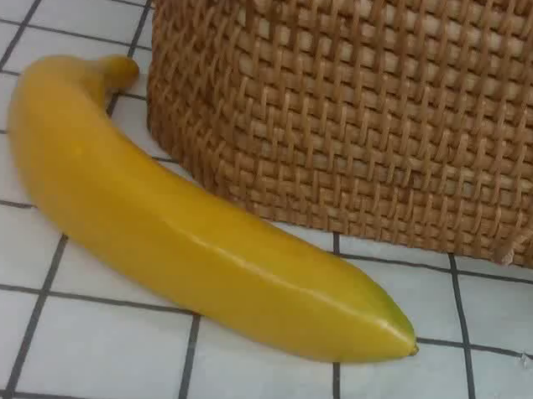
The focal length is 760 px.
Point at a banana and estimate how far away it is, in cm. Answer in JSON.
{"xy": [204, 253], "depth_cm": 24.3}
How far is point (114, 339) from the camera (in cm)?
24.5
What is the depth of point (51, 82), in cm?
28.0
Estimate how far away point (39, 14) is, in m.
0.361
